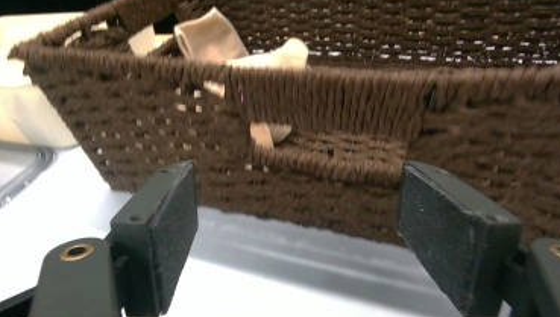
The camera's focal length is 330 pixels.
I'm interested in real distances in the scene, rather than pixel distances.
The estimated distance from pixel x=255, y=147 to pixel x=141, y=272 is 0.116m.
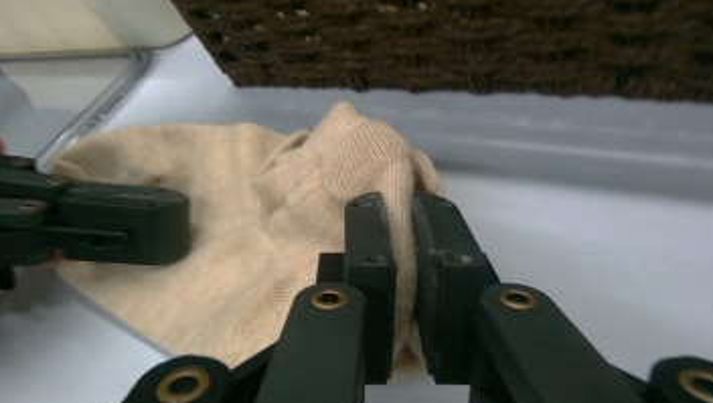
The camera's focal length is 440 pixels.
The estimated distance from pixel x=436, y=339 to pixel x=485, y=314 is 0.012m.
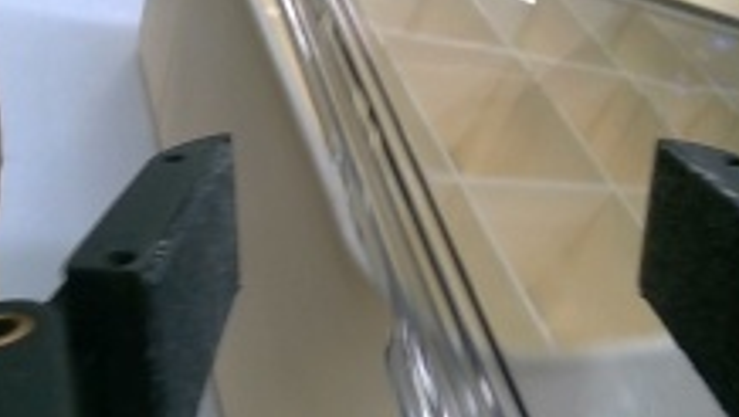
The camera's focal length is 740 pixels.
The estimated distance from pixel x=266, y=42 to pixel x=269, y=177 is 0.026m.
